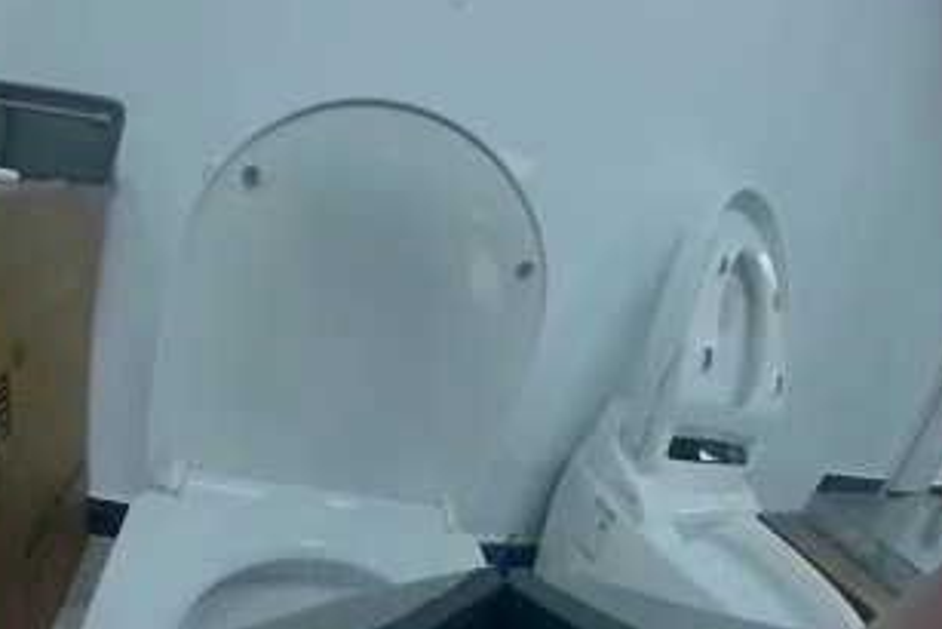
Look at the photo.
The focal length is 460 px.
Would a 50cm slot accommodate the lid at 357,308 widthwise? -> yes
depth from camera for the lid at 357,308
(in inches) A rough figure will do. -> 17
